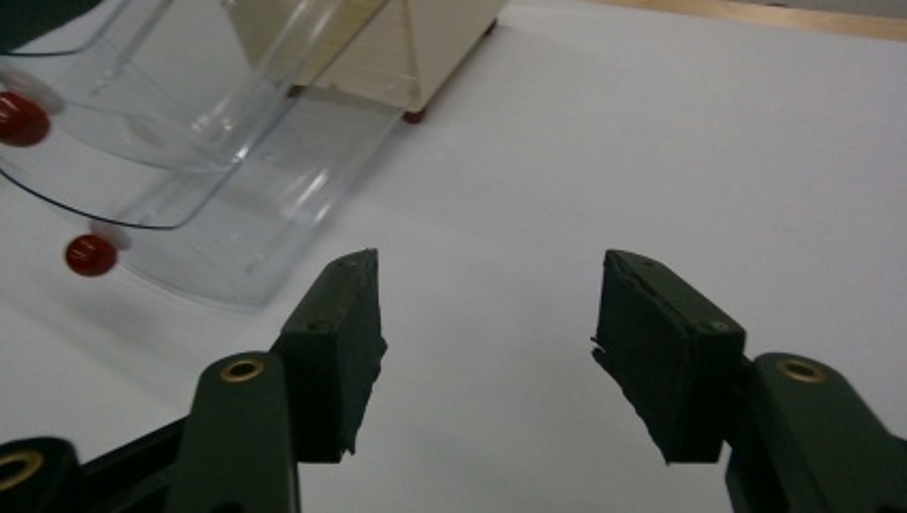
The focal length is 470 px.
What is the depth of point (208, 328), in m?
0.201
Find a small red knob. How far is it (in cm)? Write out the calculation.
Location: (88, 251)
Edges: (74, 239), (106, 271)
Span in the image = sqrt((106 - 74)^2 + (271 - 239)^2) = 45 px
True span ≈ 1.7 cm
Depth = focal length * true span / span in the image = 470 * 1.7 / 45 = 17.8 cm
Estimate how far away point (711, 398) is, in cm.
7.1
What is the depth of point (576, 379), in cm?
17.4
